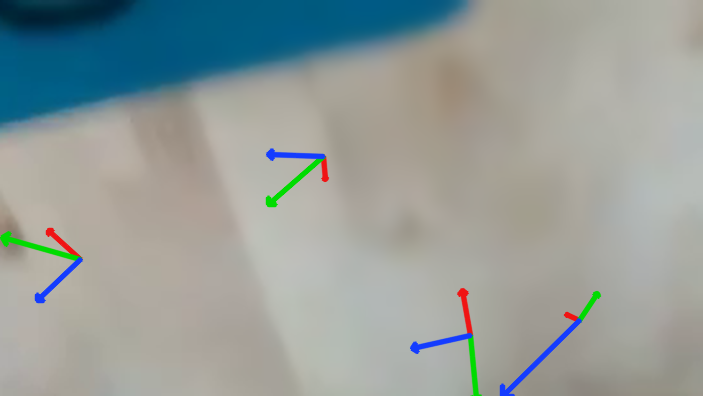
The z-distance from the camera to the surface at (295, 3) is 23.9 cm.
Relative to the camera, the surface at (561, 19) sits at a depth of 31.1 cm.
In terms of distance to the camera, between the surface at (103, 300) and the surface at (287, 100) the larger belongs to the surface at (103, 300).
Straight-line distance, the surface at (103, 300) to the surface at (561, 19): 24.4 cm.
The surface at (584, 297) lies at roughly 42.6 cm from the camera.
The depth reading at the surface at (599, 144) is 35.6 cm.
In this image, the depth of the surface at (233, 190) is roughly 35.5 cm.
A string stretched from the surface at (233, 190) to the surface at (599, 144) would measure 15.4 cm.
